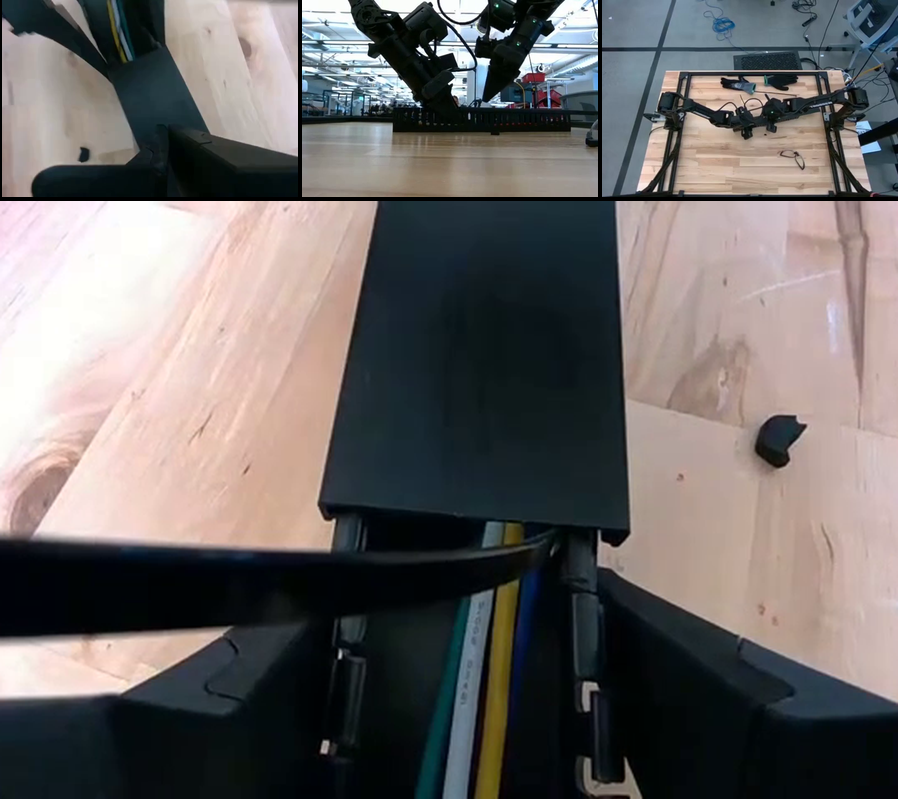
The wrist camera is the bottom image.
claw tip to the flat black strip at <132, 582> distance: 77 mm.
